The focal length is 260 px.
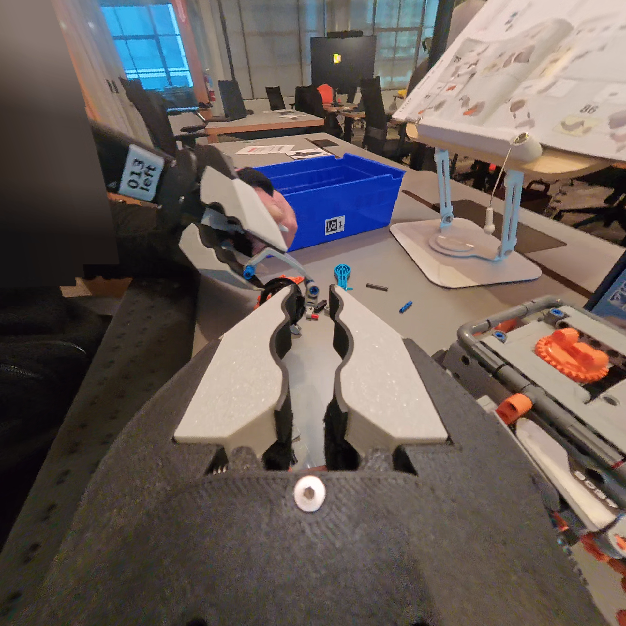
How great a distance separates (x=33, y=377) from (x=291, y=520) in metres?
0.287

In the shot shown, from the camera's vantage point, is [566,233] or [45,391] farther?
[566,233]

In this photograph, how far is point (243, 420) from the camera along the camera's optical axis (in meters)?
0.067

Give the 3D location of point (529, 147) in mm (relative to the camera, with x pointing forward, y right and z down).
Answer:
(261, 215, -165)

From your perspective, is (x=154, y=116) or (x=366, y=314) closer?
(x=366, y=314)

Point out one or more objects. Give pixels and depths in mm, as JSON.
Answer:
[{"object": "book stand", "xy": [474, 247], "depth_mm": 437}, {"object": "blue pin", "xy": [405, 306], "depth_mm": 340}, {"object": "grey-and-orange model", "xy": [558, 365], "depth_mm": 134}, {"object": "black axle", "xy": [376, 287], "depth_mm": 379}, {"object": "blue bin", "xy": [338, 196], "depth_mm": 442}]

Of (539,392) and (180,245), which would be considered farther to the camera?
(180,245)

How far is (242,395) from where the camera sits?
7.3 centimetres

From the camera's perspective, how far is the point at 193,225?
0.205m

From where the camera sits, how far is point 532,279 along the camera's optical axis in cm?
37.4

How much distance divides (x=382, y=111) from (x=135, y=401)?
111.97 inches

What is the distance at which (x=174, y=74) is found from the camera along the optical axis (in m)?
4.697

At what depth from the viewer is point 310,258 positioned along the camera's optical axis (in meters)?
0.458

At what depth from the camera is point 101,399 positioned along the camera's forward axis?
0.241 meters

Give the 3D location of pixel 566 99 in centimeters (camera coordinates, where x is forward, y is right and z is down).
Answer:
(25.7, 24.9, -20.9)

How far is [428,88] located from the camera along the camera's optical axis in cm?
44.7

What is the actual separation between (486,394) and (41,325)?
377 millimetres

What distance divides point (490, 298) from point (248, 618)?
1.332 feet
